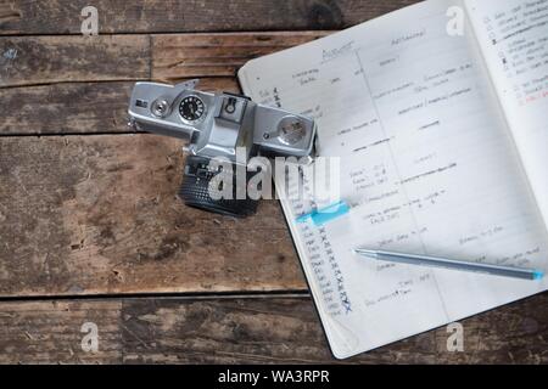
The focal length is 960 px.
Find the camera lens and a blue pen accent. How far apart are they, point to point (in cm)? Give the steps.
Camera lens: pixel (201, 190), depth ≈ 71.5 cm
Blue pen accent: pixel (325, 214), depth ≈ 75.4 cm
Offset in the image plane ≈ 9.7 cm
Depth offset = 75.4 - 71.5 = 3.9 cm
Straight-line distance = √(offset in the image plane² + depth offset²) = √(9.7² + 3.9²) = 10.5 cm
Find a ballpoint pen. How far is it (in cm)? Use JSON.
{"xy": [451, 263], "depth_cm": 74.2}
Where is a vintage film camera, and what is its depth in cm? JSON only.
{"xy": [218, 134], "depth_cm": 68.2}
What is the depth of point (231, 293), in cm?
76.0
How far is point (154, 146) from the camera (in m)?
0.77
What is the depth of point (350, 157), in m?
0.76
